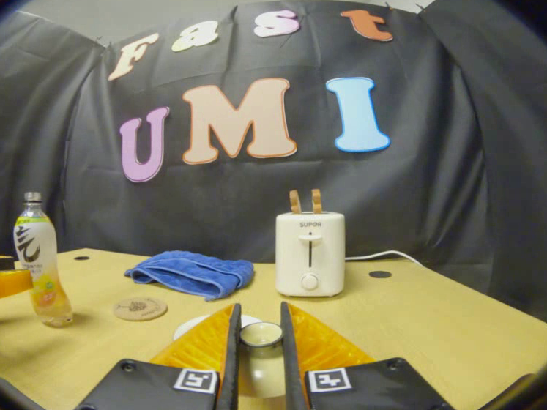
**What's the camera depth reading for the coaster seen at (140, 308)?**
31.2cm.

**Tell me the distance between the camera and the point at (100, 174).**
80.4cm.

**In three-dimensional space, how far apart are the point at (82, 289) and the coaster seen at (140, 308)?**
19.2cm.

